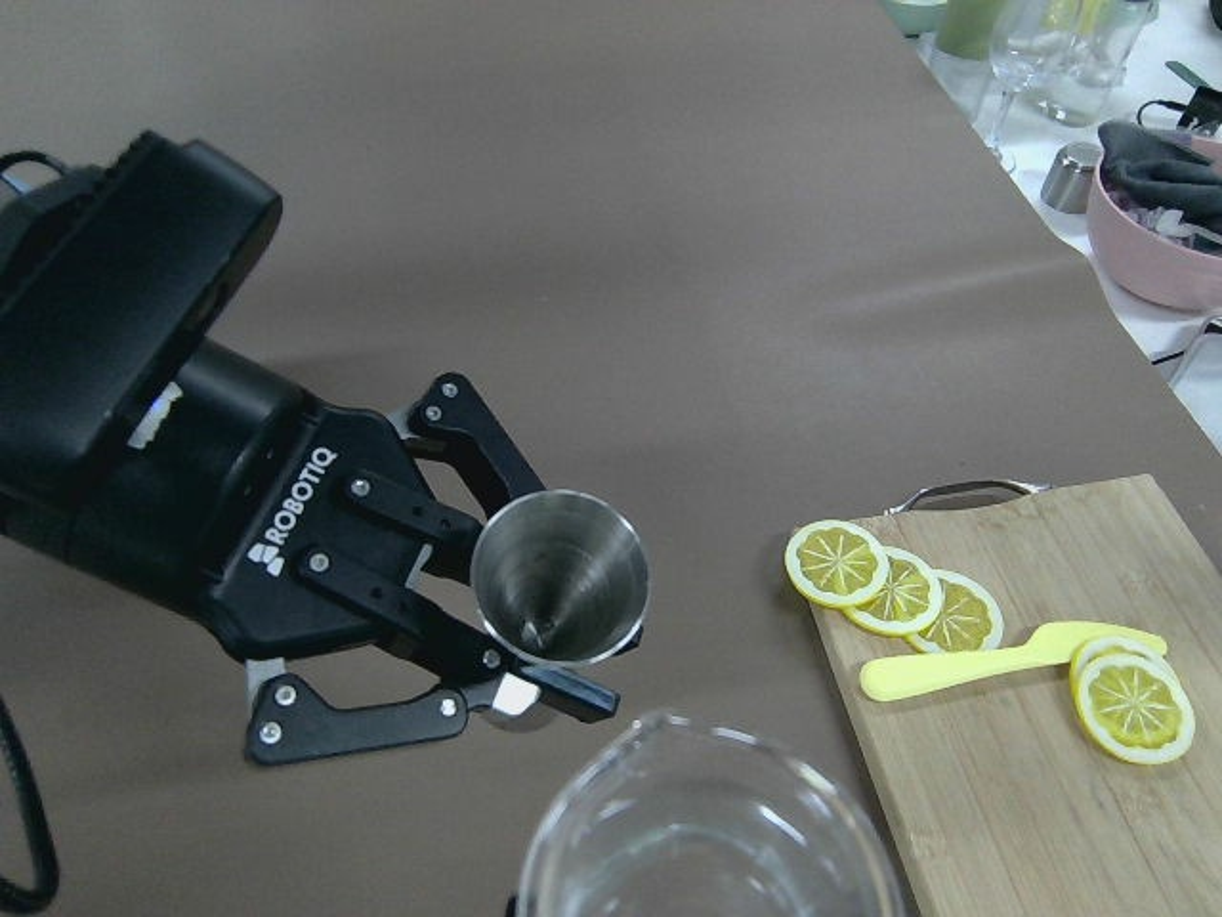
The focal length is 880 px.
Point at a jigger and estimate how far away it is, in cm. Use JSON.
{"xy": [558, 562], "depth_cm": 26.1}
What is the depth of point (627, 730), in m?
0.46
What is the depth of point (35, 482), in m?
0.17
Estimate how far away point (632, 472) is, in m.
0.58
